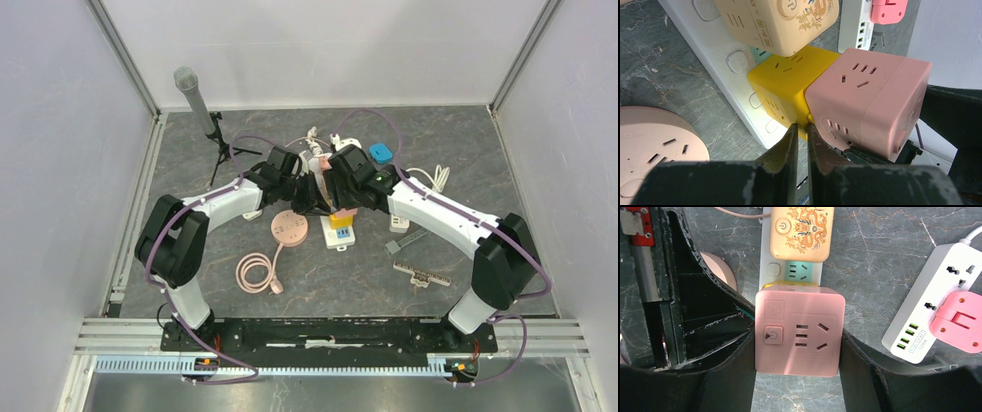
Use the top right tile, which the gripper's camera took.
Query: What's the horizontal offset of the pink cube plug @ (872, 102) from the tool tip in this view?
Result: Right: 41 mm.
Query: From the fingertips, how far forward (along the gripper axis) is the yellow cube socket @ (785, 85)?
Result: ~14 mm.
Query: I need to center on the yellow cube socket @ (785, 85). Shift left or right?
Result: Left.
